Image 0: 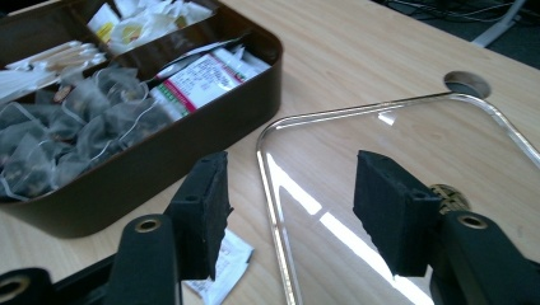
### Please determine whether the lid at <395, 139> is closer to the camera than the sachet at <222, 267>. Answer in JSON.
{"value": false}

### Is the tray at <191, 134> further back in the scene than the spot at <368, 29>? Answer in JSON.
{"value": false}

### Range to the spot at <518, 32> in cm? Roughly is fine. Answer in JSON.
{"value_cm": 148}

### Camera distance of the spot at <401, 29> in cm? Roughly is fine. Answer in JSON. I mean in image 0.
{"value_cm": 38}

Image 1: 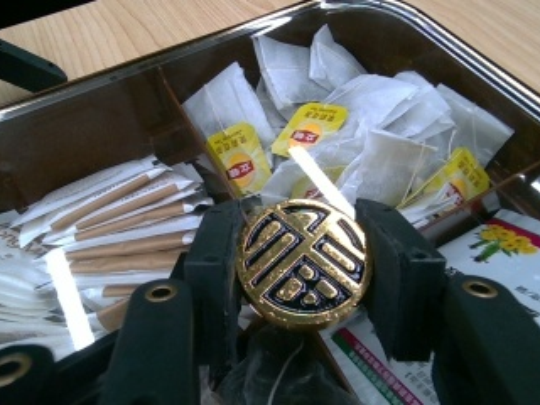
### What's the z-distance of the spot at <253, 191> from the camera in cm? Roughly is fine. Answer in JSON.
{"value_cm": 16}

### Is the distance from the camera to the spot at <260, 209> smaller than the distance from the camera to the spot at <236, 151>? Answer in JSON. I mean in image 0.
{"value": true}

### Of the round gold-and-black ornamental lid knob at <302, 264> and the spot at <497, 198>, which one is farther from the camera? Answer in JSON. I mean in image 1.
{"value": "spot at <497, 198>"}

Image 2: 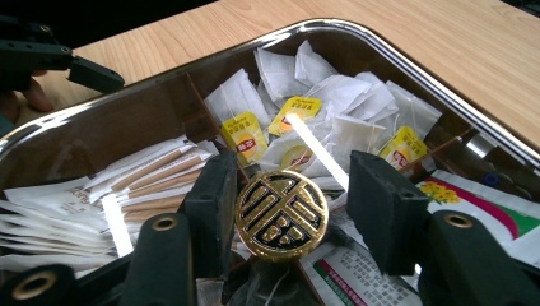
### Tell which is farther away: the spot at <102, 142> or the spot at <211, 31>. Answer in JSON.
{"value": "spot at <211, 31>"}

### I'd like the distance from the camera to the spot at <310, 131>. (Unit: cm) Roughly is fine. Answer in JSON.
{"value_cm": 15}

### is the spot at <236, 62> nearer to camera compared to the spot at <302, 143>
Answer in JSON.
{"value": false}

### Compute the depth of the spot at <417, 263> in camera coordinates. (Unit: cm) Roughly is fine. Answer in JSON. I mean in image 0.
{"value_cm": 7}

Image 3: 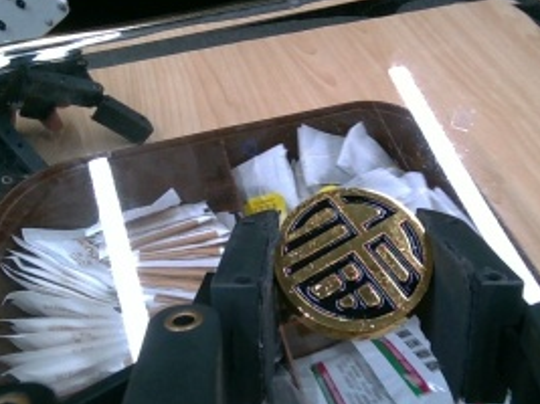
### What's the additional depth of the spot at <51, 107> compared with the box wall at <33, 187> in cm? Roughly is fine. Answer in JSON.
{"value_cm": 9}

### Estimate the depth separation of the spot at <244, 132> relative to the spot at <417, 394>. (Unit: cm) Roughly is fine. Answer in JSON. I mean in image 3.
{"value_cm": 9}

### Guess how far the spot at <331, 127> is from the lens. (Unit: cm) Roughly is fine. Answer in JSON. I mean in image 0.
{"value_cm": 28}

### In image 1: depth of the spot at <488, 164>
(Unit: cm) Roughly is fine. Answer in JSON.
{"value_cm": 17}

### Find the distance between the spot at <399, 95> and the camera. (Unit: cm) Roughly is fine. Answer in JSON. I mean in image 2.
{"value_cm": 17}

